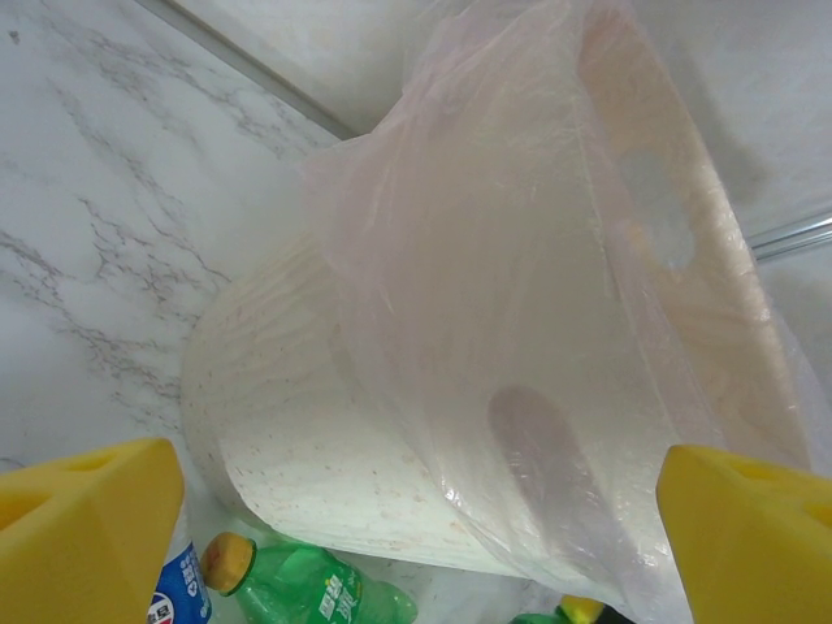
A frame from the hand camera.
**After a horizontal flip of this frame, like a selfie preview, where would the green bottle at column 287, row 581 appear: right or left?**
right

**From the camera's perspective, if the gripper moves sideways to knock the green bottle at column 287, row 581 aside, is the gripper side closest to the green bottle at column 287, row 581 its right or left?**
left

